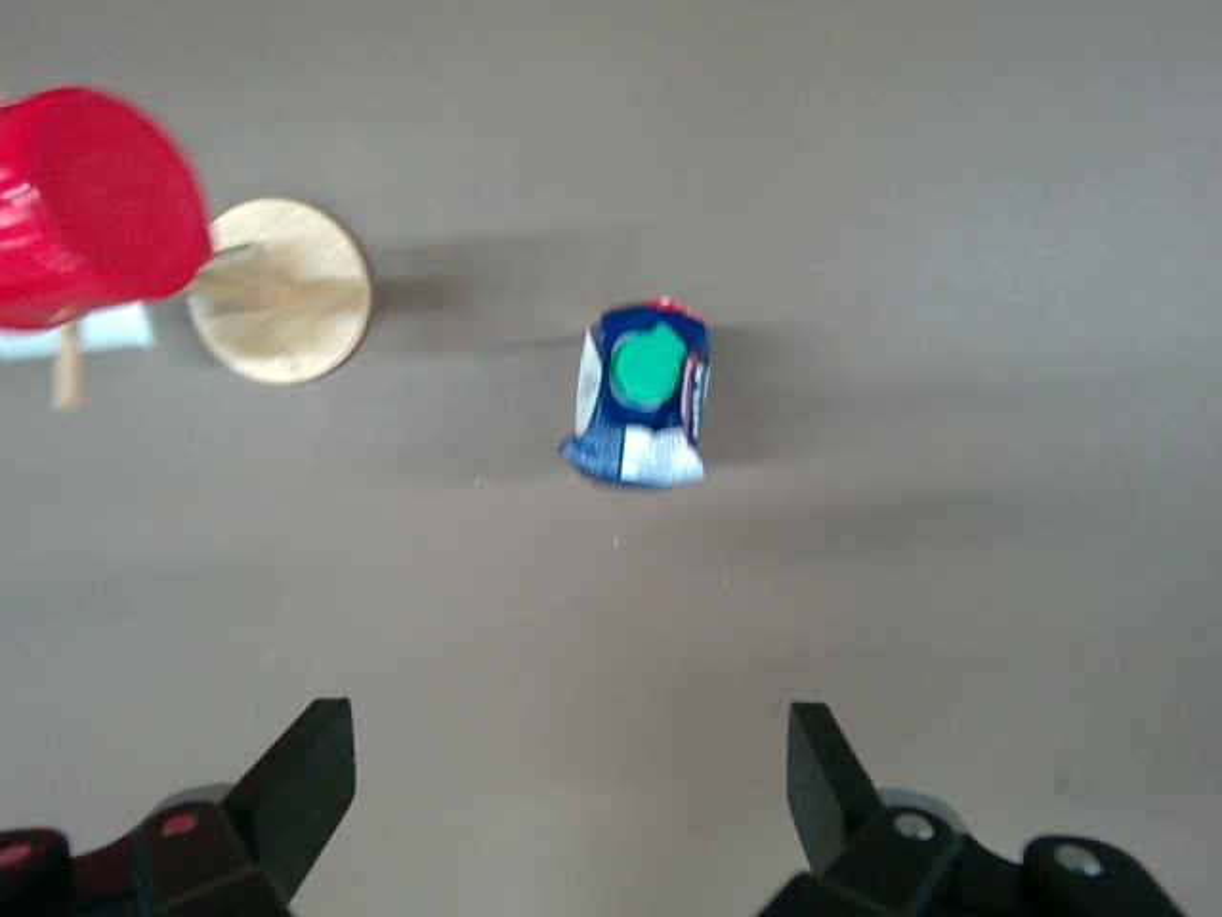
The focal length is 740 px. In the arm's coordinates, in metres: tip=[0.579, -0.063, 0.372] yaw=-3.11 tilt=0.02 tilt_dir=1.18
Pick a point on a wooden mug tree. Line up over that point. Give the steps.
Wooden mug tree: pixel (285, 289)
Going straight down, the gripper lands at: (607, 498)
Gap right in the image: about -0.210 m
Gap up in the image: about 0.148 m
Image right, in the arm's axes = (cos(yaw), sin(yaw)) = (cos(-3.11), sin(-3.11)) = (-1.000, -0.032)
Image up, in the arm's axes = (-sin(yaw), cos(yaw)) = (0.032, -1.000)
Move = gap right * image right + gap up * image up = -0.210 * (-1.000, -0.032) + 0.148 * (0.032, -1.000) = (0.215, -0.141) m
Goal = tip + move = (0.579, -0.063) + (0.215, -0.141) = (0.794, -0.204) m
Length of the move = sqrt(0.215^2 + (-0.141)^2) = 0.257 m
Lined up to begin with (within 0.02 m)? 0.257 >= 0.02, so no
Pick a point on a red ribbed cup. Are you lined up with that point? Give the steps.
Red ribbed cup: pixel (88, 201)
Going straight down, the gripper lands at: (607, 498)
Gap right in the image: about -0.146 m
Gap up in the image: about 0.137 m
Image right, in the arm's axes = (cos(yaw), sin(yaw)) = (cos(-3.11), sin(-3.11)) = (-1.000, -0.032)
Image up, in the arm's axes = (-sin(yaw), cos(yaw)) = (0.032, -1.000)
Move = gap right * image right + gap up * image up = -0.146 * (-1.000, -0.032) + 0.137 * (0.032, -1.000) = (0.150, -0.132) m
Goal = tip + move = (0.579, -0.063) + (0.150, -0.132) = (0.729, -0.195) m
Length of the move = sqrt(0.150^2 + (-0.132)^2) = 0.200 m
Lined up (within 0.02 m)? 0.200 >= 0.02, so no
